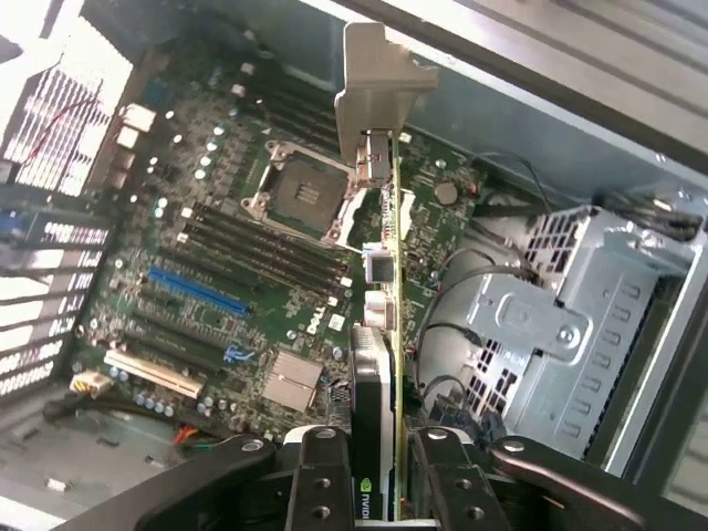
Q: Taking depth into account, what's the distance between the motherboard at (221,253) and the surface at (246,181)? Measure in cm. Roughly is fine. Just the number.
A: 7
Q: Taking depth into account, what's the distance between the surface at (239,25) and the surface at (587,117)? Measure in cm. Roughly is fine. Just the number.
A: 26
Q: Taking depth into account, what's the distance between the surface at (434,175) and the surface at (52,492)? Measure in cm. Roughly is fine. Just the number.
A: 36
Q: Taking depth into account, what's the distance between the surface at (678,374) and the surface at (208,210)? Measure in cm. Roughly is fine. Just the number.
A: 36
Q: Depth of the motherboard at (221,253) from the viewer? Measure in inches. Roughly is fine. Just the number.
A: 15
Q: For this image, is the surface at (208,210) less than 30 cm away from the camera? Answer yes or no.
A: no
